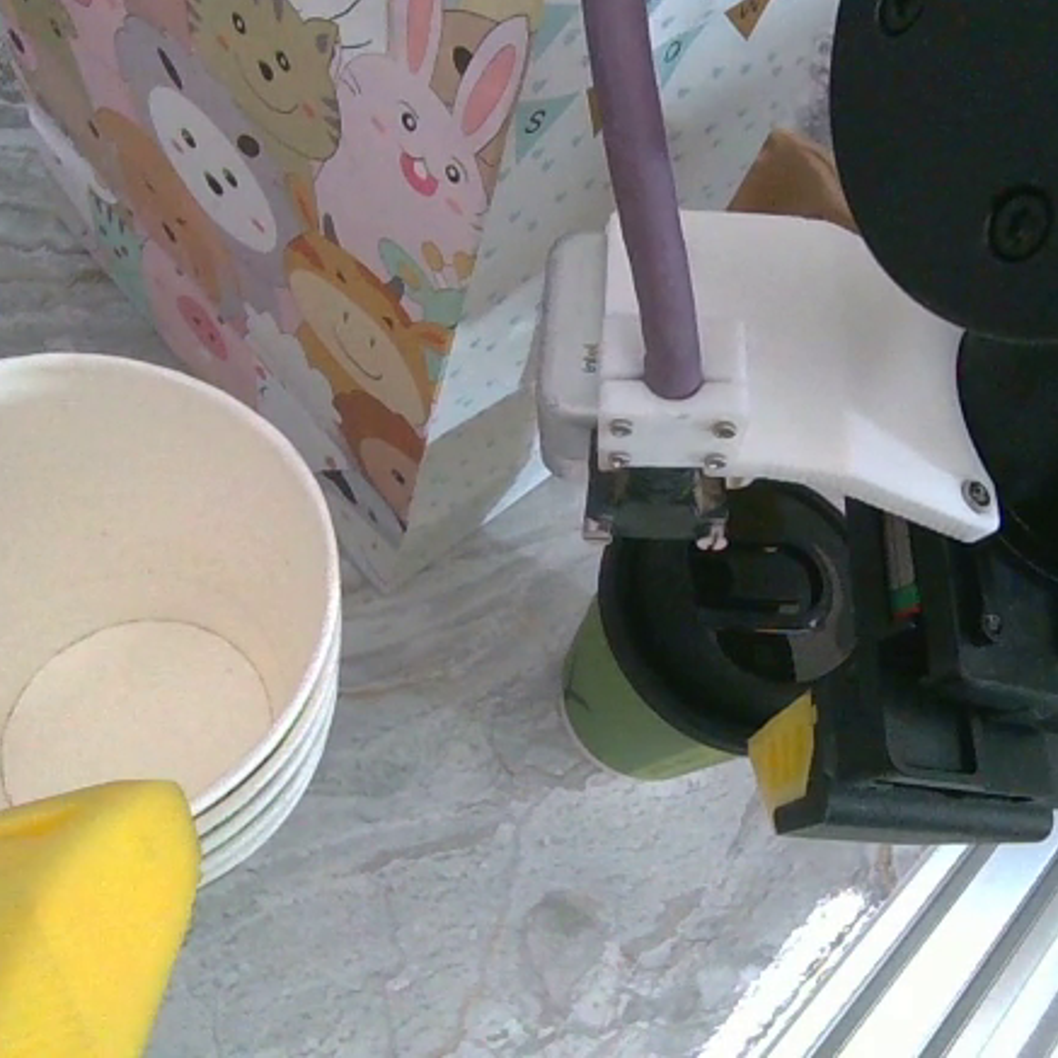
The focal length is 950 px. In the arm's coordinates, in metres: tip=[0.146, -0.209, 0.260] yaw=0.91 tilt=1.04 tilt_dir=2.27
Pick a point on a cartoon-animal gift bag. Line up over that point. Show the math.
Cartoon-animal gift bag: at (315, 112)
Going straight down, the gripper lands at: (399, 988)
Gap right in the picture ~ -0.059 m
Gap up in the picture ~ 0.154 m
Picture right, in the arm's axes = (cos(yaw), sin(yaw)) = (cos(0.91), sin(0.91)) = (0.614, 0.790)
Picture up, in the arm's axes = (-sin(yaw), cos(yaw)) = (-0.790, 0.614)
Move = gap right * picture right + gap up * picture up = -0.059 * (0.614, 0.790) + 0.154 * (-0.790, 0.614) = (-0.158, 0.048) m
Goal = tip + move = (0.146, -0.209) + (-0.158, 0.048) = (-0.012, -0.161) m
Distance to move = sqrt((-0.158)**2 + 0.048**2) = 0.165 m
Lined up to begin with (within 0.02 m)? 0.165 >= 0.02, so no
